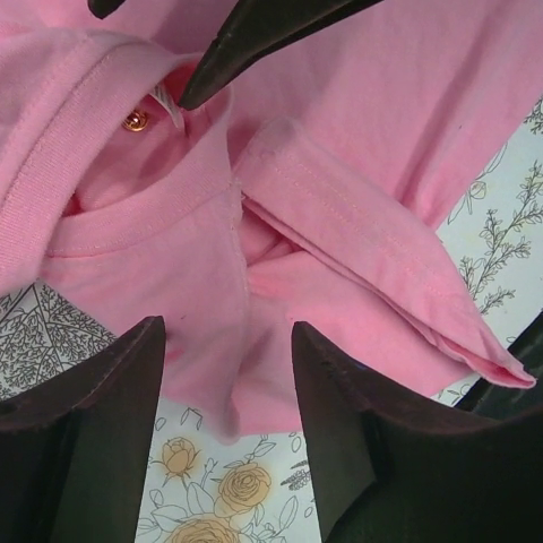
remaining gripper advance to the garment seen at (293,206) ... 4.6 cm.
the garment seen at (293,206) sideways correction ... 2.5 cm to the right.
